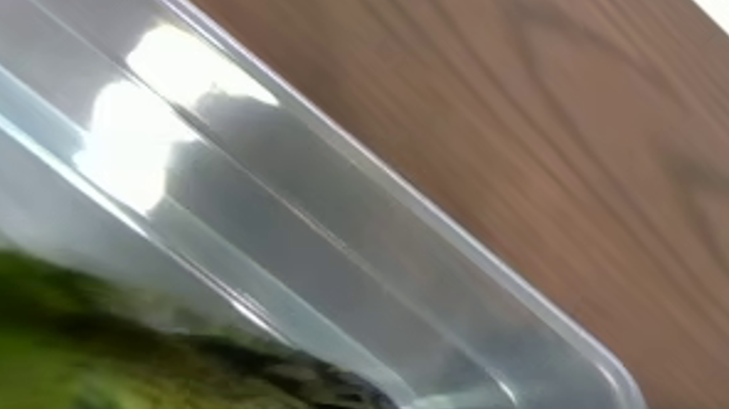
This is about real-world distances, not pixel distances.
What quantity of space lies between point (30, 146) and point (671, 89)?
12.22 inches

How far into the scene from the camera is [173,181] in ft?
0.855

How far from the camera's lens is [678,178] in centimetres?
39.7

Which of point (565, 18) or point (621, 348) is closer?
point (621, 348)

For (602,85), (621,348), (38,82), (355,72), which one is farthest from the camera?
(602,85)

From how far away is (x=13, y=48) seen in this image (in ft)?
0.807

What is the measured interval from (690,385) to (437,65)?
0.176m

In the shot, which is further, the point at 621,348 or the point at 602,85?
the point at 602,85

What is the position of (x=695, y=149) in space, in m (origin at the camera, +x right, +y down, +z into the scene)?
(0.158, -0.026, 0.410)

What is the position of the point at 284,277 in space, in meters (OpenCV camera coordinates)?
(-0.028, 0.025, 0.272)

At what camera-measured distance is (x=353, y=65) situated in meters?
0.325

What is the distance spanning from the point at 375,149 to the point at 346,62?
0.037 m

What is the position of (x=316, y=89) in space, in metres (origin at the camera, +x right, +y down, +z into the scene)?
(-0.020, -0.044, 0.312)

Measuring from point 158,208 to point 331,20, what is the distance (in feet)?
0.383

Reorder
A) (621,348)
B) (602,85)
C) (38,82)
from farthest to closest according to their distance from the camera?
1. (602,85)
2. (621,348)
3. (38,82)

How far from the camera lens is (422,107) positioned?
33.5 cm

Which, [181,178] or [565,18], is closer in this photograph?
[181,178]

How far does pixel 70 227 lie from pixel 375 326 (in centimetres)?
11.2

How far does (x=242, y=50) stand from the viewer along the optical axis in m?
0.298

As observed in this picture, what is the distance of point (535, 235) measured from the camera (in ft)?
1.123

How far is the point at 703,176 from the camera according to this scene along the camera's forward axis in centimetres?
40.6

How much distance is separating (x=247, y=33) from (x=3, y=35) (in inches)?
3.59

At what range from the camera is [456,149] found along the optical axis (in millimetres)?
337
